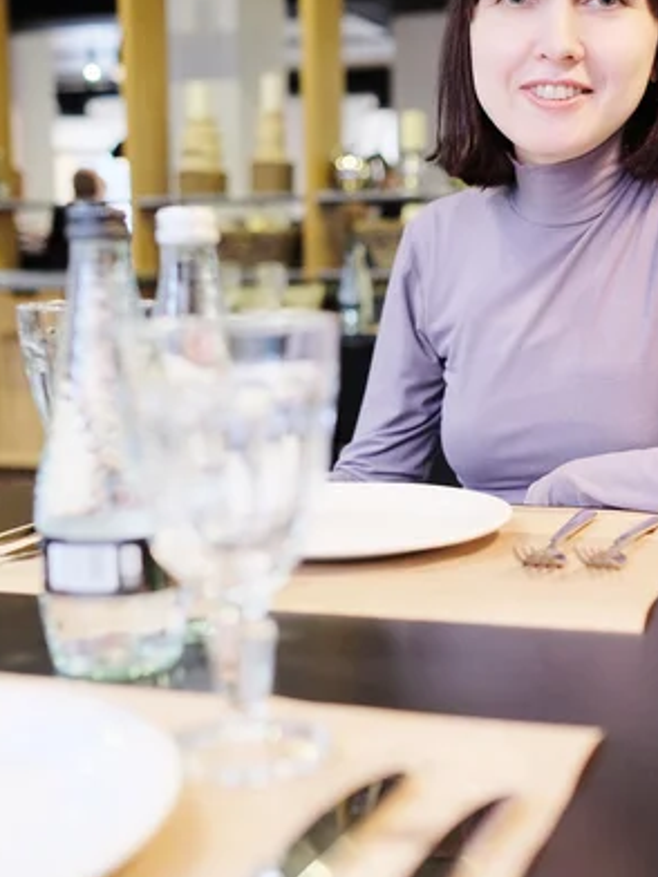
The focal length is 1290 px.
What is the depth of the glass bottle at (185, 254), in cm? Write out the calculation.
Endpoints: (189, 204), (189, 316)
Real size ~ 6.4 cm
Size in pixels = 316 - 204 = 112 px
Depth = focal length * real size / size in pixels = 1290 * 6.4 / 112 = 73.7 cm
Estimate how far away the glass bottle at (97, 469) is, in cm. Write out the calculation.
Endpoints: (70, 211), (141, 679)
Real size ~ 24.6 cm
Size in pixels = sqrt((141 - 70)**2 + (679 - 211)**2) = 473 px
Depth = focal length * real size / size in pixels = 1290 * 24.6 / 473 = 67.1 cm
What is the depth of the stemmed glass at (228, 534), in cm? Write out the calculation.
Endpoints: (234, 313), (234, 784)
Real size ~ 18.3 cm
Size in pixels = 784 - 313 = 471 px
Depth = focal length * real size / size in pixels = 1290 * 18.3 / 471 = 50.1 cm
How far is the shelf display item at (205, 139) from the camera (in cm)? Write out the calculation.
Endpoints: (202, 83), (202, 195)
Real size ~ 38.2 cm
Size in pixels = 195 - 83 = 112 px
Depth = focal length * real size / size in pixels = 1290 * 38.2 / 112 = 440.0 cm
